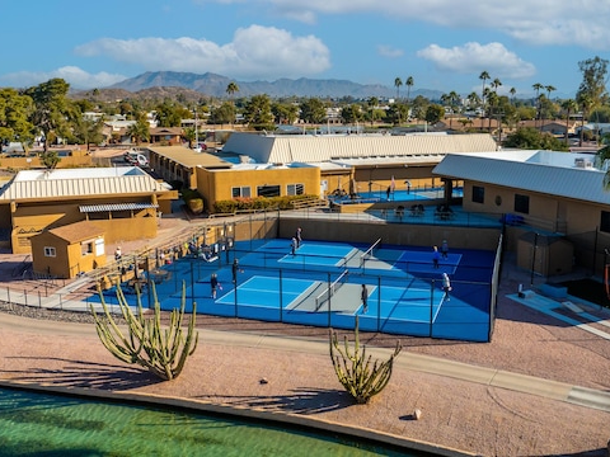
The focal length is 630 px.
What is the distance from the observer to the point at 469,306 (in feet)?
94.8

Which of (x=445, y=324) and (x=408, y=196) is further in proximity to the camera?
(x=408, y=196)

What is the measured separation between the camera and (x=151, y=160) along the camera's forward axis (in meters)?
76.4

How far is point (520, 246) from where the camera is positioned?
34265mm

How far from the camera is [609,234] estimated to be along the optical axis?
33.2 m

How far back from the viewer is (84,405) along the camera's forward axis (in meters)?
20.2

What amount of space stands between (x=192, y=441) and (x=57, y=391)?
5577 mm

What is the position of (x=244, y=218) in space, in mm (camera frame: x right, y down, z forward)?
(-4333, -685, 45049)

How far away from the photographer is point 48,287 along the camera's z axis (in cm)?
3146

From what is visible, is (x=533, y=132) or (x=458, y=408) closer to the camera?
(x=458, y=408)

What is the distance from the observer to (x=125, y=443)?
18052mm

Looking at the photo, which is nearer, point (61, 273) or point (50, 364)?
point (50, 364)

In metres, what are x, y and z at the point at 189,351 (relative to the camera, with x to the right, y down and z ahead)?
(-4.08, 4.34, 22.25)

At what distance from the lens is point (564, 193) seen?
114 feet

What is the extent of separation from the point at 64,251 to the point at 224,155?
32580 millimetres

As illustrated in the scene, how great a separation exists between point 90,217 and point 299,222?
1398 centimetres

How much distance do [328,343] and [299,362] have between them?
2.22 metres

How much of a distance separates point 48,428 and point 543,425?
14.3m

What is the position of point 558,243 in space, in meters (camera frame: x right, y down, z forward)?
(13.36, 0.77, 33.01)

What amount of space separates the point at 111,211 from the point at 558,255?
26.6 m

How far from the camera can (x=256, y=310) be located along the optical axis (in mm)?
28478

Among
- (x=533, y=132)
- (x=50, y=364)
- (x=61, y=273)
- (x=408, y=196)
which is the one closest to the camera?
(x=50, y=364)

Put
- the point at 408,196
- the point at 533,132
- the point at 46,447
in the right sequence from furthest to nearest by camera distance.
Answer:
the point at 533,132 → the point at 408,196 → the point at 46,447
